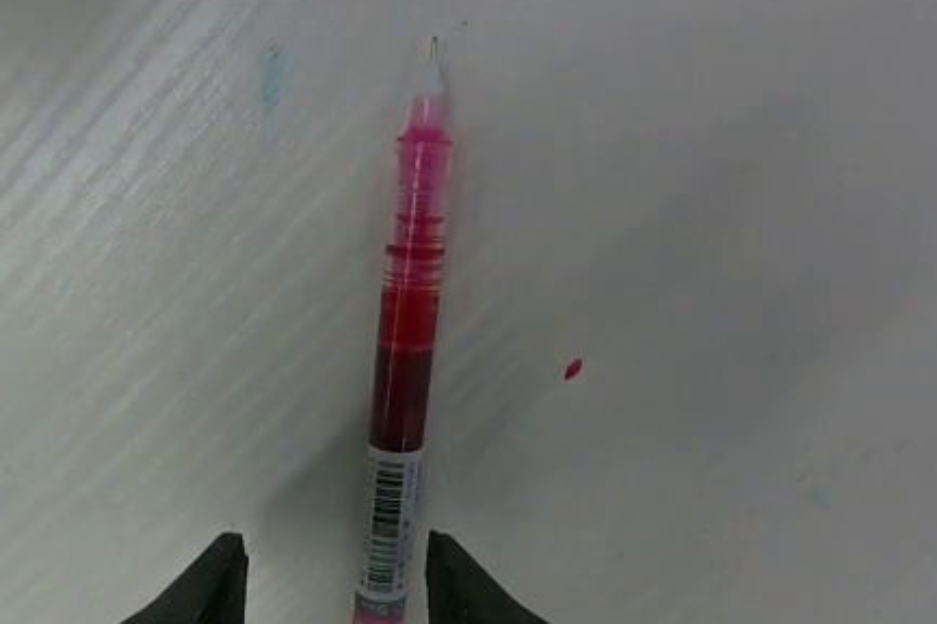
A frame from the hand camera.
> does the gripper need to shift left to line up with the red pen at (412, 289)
No.
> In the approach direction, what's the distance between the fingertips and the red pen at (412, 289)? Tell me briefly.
The axial distance from the jaws to the red pen at (412, 289) is 27 mm.
